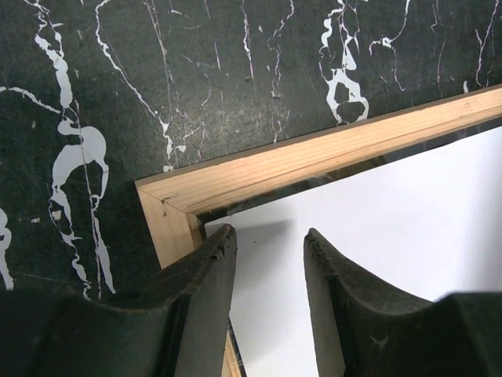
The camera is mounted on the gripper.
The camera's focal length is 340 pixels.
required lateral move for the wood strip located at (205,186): left
